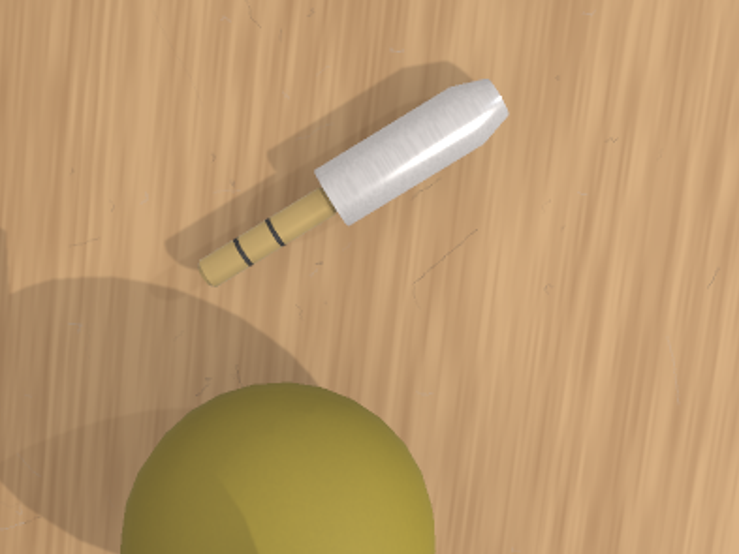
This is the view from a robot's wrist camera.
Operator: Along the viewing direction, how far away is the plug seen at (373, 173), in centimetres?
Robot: roughly 18.0 centimetres
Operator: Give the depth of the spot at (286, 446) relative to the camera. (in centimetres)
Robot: roughly 15.3 centimetres
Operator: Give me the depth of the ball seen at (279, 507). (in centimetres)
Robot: roughly 14.7 centimetres
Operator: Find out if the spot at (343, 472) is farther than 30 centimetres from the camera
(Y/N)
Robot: N
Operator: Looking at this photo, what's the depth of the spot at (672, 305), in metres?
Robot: roughly 0.196 metres
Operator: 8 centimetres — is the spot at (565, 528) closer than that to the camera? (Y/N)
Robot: N
